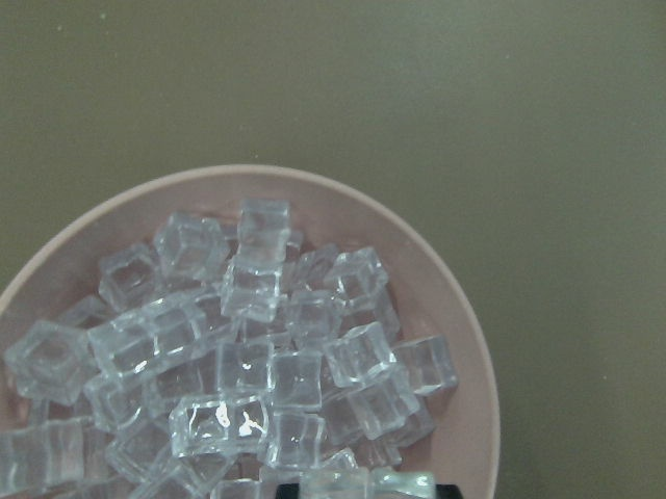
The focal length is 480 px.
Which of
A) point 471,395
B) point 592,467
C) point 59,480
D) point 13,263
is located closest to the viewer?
point 59,480

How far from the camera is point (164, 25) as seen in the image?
0.27m

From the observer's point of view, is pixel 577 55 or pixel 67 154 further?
pixel 577 55

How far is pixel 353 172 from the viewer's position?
29.0 cm

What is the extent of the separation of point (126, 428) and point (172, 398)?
0.02 meters

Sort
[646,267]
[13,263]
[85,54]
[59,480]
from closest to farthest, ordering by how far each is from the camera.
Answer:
[59,480], [13,263], [85,54], [646,267]

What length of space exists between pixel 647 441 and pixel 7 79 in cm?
43.7

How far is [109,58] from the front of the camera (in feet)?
0.86

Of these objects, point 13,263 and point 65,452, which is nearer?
point 65,452

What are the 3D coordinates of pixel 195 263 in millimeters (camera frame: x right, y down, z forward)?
(-57, 5, 201)

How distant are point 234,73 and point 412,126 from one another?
0.368 ft

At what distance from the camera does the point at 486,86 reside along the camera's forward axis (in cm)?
32.1

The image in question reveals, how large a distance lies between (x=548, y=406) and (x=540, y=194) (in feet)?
0.45

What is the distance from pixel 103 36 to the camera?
26.3cm

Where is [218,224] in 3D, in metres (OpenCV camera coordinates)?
(-0.049, -0.012, 0.205)

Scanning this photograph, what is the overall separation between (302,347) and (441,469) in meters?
0.08

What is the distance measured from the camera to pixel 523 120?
326 millimetres

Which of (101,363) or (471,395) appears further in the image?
(471,395)

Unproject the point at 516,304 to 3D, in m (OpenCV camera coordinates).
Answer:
(0.116, 0.033, 0.306)

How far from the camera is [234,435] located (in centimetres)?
20.1

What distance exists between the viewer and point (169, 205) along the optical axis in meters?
0.20

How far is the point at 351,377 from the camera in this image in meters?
0.21

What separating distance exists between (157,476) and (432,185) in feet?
0.71
